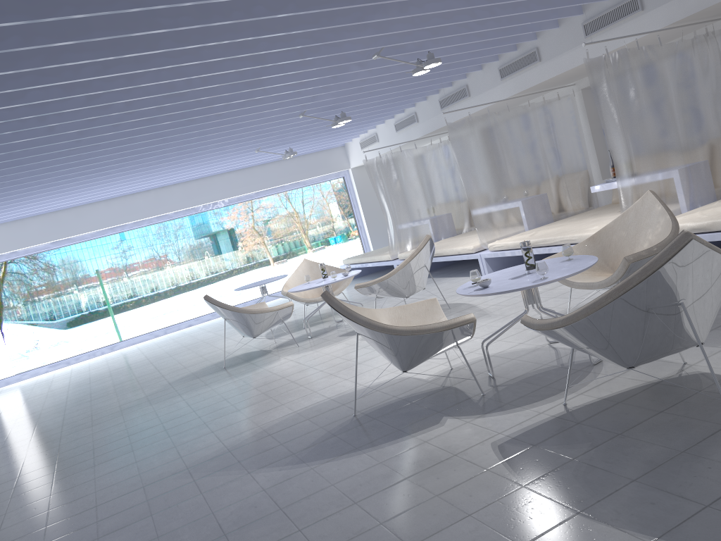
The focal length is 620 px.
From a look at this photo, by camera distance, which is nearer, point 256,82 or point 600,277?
point 600,277

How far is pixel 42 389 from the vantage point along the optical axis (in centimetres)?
826

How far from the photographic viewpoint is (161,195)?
420 inches

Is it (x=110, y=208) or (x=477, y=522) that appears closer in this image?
(x=477, y=522)

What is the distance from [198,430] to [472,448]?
2.23 metres

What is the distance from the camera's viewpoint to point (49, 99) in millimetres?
4310

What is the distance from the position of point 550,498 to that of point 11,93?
13.6ft

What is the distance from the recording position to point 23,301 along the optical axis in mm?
11369

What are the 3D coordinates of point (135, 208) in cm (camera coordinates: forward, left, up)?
(1050, 378, 105)

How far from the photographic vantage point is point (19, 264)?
1135cm

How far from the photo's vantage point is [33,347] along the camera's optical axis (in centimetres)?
1141

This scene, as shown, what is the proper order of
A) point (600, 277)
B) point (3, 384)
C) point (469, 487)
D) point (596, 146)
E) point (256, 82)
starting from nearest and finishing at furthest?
point (469, 487) → point (600, 277) → point (256, 82) → point (596, 146) → point (3, 384)

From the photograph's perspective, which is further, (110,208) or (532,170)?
(110,208)

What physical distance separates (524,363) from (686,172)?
2901 millimetres

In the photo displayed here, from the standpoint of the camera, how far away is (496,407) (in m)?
3.18

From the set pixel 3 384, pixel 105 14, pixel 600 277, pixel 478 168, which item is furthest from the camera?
pixel 3 384

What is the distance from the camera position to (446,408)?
3.37 metres

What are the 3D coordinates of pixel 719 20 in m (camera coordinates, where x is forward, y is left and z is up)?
(5.78, -3.33, 2.32)

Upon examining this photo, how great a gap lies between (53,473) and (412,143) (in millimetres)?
7602

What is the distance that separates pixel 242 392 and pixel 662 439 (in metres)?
3.40

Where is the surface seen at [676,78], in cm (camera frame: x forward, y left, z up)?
(559, -283, 172)

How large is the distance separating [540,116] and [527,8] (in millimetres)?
2314

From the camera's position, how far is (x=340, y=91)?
709cm
